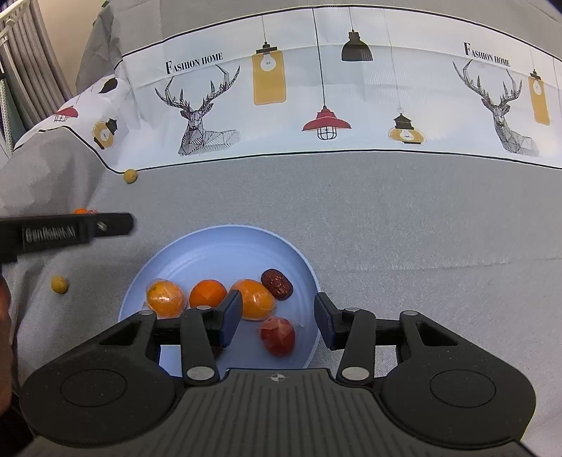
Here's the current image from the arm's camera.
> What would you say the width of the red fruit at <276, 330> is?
2.7 centimeters or so.
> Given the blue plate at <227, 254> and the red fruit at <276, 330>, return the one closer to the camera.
The red fruit is the nearer one.
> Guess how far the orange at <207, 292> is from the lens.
Close to 21.7 centimeters.
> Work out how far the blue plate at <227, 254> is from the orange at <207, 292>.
Looks like 6.5 centimeters.
